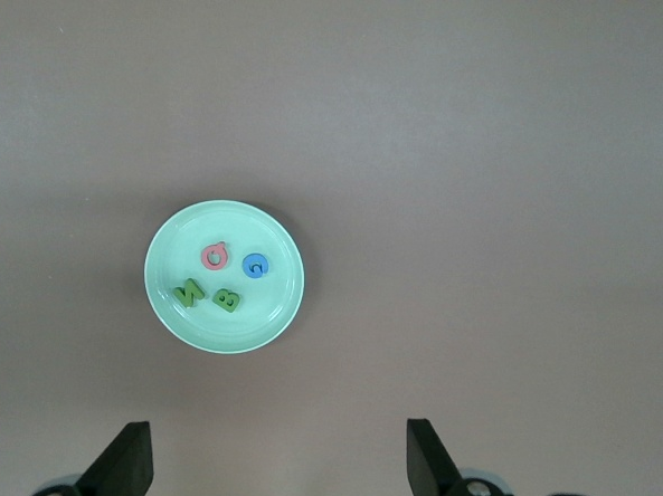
[INFO] the plate at 224,274 left-right relation to gripper: left
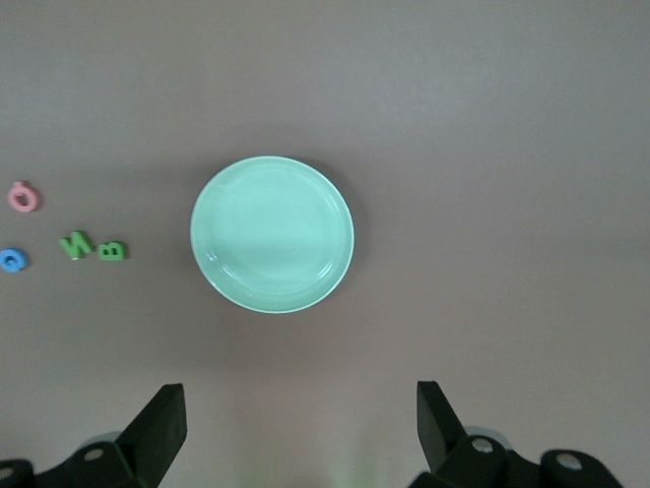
[INFO] the green plate at 271,234 left-right relation to gripper: left
